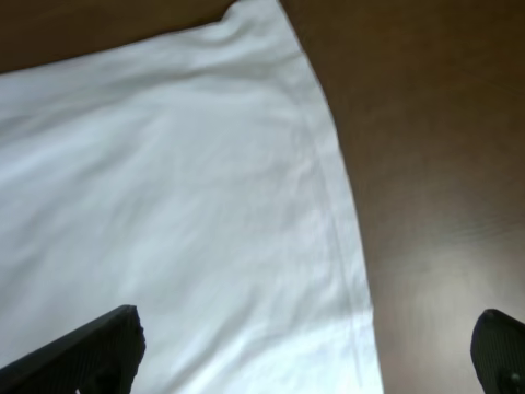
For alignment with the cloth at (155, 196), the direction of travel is left.
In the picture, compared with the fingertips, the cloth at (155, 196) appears higher.
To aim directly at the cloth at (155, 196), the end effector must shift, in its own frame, down.
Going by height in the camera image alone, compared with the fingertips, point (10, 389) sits lower.
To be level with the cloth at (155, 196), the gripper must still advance 17.0 cm.
